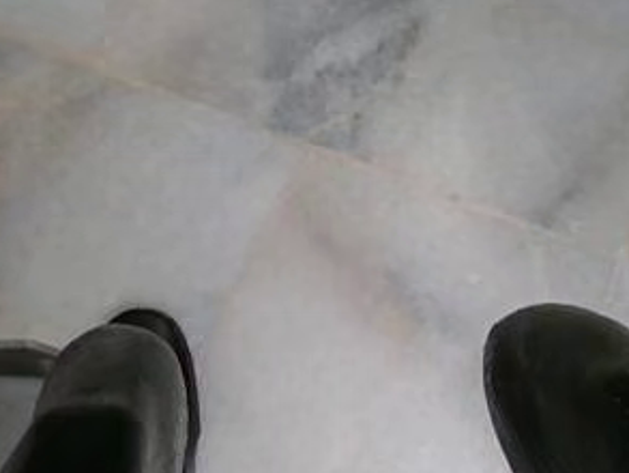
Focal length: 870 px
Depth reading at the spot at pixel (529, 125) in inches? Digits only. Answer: 26.3
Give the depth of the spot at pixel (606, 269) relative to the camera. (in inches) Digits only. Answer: 26.3
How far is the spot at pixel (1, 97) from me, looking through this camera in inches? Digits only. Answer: 24.3
